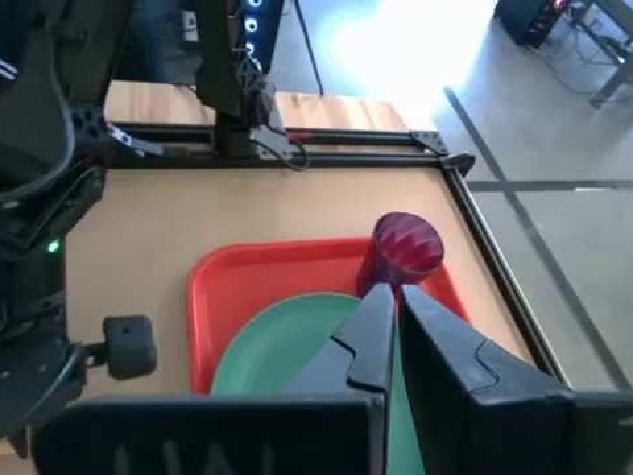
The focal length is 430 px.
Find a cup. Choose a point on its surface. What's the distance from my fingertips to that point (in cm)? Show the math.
Where the fingertips would meet: pixel (405, 311), depth ≈ 10.9 cm
Cup: pixel (413, 243), depth ≈ 53.8 cm
Forward = object depth - fingertip depth = 53.8 - 10.9 = 42.9 cm
Right of the fingertips ≈ 5.1 cm
Down from the fingertips ≈ -1.2 cm
Straight-line distance = sqrt(forward^2 + right^2 + down^2) = sqrt(42.9^2 + 5.1^2 + (-1.2)^2) = 43.2 cm
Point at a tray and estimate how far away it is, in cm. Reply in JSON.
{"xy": [247, 276], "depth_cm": 53.9}
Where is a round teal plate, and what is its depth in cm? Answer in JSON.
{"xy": [284, 335], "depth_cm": 49.1}
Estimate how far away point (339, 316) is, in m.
0.519
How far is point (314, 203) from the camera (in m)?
0.647
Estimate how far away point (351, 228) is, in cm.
64.0
